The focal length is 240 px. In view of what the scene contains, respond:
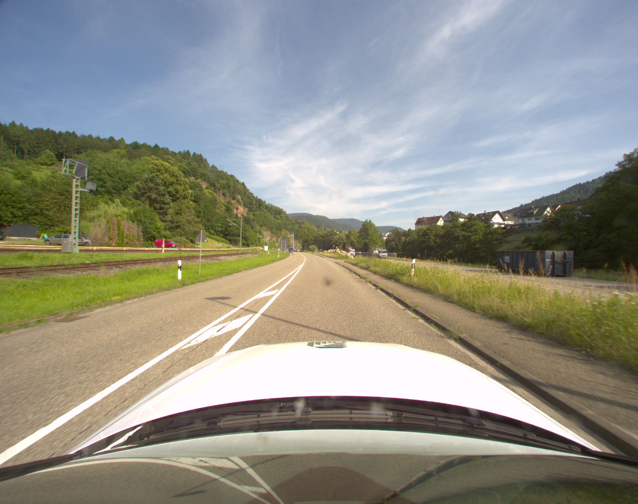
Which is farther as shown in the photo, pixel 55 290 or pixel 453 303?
pixel 55 290

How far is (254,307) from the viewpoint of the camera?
6737mm

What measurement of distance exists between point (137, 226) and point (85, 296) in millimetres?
39152

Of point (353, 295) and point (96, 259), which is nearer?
point (353, 295)

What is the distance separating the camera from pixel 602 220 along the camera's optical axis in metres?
55.0

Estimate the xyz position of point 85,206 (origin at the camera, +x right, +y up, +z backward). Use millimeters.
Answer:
(-46455, 8445, -46530)

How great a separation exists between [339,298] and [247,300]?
2.98m

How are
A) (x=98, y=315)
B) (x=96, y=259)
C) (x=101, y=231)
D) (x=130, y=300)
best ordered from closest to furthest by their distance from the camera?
1. (x=98, y=315)
2. (x=130, y=300)
3. (x=96, y=259)
4. (x=101, y=231)

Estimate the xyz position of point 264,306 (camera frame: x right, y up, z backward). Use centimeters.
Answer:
(-167, -158, -682)

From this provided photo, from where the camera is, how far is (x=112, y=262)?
1438 centimetres

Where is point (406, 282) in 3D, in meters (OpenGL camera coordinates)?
(3.66, -1.38, -10.48)

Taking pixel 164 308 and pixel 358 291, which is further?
pixel 358 291

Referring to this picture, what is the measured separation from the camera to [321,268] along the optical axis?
73.9 feet

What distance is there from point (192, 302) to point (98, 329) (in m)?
2.72

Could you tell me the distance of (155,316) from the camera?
5840mm

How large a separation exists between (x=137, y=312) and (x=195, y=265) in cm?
1250

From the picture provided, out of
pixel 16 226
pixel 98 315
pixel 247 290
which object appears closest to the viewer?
pixel 98 315

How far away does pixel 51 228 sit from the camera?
134ft

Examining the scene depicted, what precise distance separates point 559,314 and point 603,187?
319ft

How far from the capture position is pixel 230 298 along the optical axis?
8047 mm

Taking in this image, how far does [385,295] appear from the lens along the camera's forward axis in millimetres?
8359

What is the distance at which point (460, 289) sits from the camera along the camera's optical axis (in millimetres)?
7054

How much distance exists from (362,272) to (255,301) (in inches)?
400
